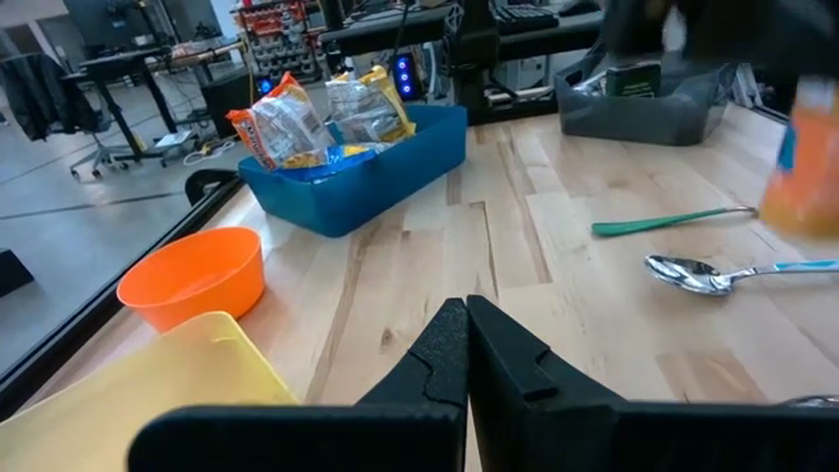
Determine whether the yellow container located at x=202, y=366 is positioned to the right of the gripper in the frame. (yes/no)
no

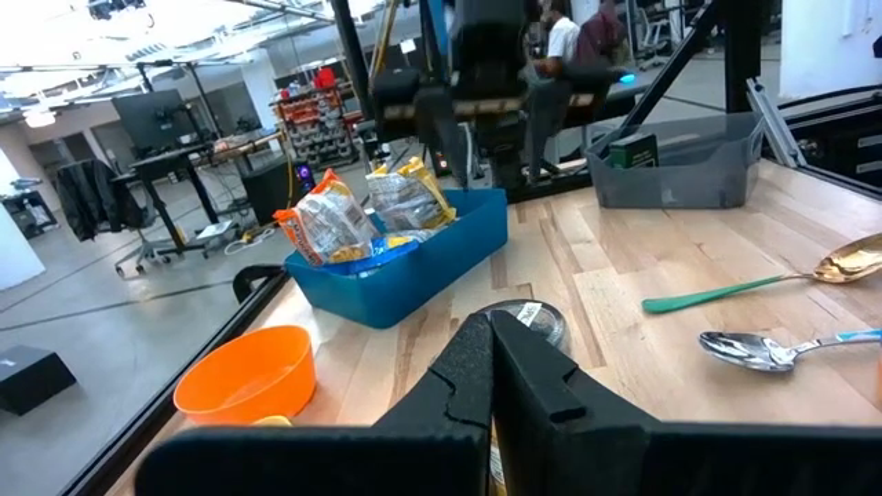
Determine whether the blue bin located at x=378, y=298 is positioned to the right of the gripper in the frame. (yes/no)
no

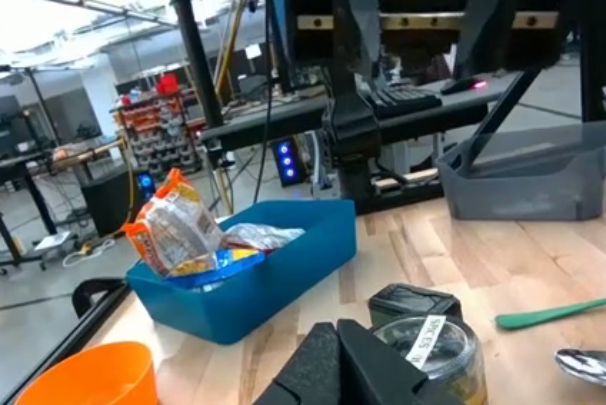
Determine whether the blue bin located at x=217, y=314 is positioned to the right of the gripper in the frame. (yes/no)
no

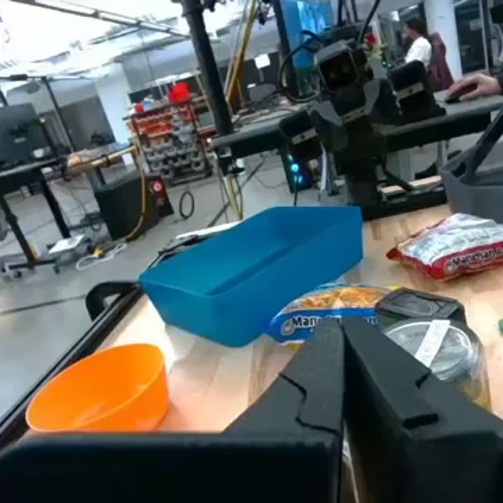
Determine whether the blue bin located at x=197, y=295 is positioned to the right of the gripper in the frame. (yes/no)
no

